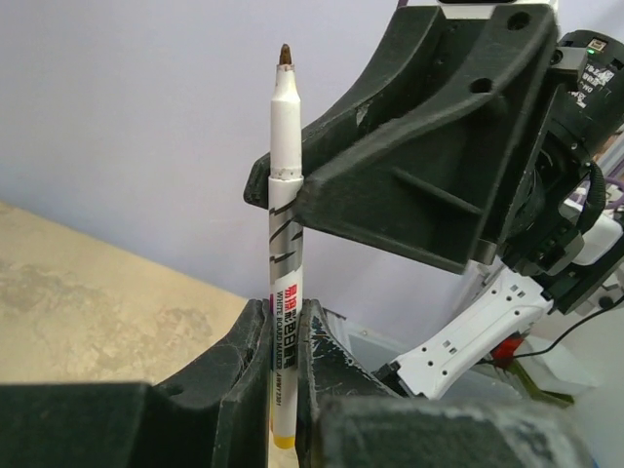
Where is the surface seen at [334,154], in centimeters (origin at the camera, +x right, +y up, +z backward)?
(0.7, 2.5, -13.5)

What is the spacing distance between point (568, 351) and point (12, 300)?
2995mm

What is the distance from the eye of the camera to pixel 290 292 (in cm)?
12.2

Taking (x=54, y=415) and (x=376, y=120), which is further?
(x=376, y=120)

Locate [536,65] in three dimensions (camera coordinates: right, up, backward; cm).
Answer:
(8.0, 6.0, -14.9)

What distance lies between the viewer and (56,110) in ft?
1.943

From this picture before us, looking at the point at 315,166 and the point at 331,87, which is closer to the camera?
the point at 315,166

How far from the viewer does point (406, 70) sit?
0.158m

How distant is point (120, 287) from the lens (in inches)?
23.35

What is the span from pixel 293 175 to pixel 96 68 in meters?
0.583

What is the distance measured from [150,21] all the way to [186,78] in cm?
8.0

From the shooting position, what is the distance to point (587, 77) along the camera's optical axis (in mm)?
215

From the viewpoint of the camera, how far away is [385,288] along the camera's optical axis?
0.790 m

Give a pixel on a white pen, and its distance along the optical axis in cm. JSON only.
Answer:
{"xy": [286, 245], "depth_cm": 11.7}

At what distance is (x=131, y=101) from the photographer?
0.594 metres

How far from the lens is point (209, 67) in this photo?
0.579 metres

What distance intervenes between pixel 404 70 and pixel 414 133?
4.3 centimetres

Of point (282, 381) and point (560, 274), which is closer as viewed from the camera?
point (282, 381)
